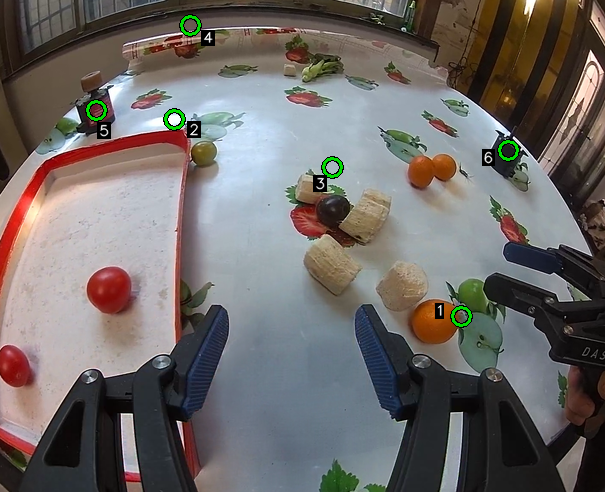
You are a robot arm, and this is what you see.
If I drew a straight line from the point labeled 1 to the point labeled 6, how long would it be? 339 millimetres.
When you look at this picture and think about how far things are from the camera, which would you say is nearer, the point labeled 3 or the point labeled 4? The point labeled 3.
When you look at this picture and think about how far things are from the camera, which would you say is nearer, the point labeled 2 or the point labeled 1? The point labeled 1.
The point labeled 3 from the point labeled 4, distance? 1287 millimetres.
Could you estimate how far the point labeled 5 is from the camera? 255 millimetres.
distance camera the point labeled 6 326 millimetres.
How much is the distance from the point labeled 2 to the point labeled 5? 131 millimetres.
